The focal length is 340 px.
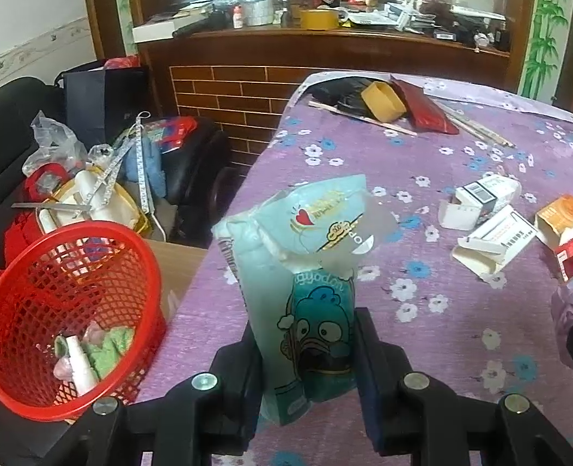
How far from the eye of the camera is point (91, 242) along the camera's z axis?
0.32 meters

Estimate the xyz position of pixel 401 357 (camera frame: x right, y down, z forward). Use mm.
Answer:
(33, 36, 88)

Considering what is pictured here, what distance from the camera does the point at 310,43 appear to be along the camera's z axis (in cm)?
81.6

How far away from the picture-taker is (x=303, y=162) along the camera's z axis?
427mm

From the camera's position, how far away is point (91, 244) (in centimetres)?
32.2

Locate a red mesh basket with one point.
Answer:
(35, 389)

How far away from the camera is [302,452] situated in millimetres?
187

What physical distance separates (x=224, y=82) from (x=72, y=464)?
110.1 cm

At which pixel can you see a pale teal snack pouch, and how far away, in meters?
(300, 270), 0.099 meters

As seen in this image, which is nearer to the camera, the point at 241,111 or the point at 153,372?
the point at 153,372

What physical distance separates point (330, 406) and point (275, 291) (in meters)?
0.16

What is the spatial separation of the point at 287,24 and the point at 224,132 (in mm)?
430

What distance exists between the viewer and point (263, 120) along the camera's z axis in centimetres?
104.1

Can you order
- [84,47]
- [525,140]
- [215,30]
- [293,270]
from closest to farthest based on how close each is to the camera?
1. [293,270]
2. [525,140]
3. [215,30]
4. [84,47]

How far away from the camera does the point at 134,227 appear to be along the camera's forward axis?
72.7 centimetres

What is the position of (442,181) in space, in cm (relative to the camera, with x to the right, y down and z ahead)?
(19.8, -6.6, 39.1)

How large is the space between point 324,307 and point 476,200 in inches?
11.23

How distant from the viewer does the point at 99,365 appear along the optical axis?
0.31 meters

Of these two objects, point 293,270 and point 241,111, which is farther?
point 241,111
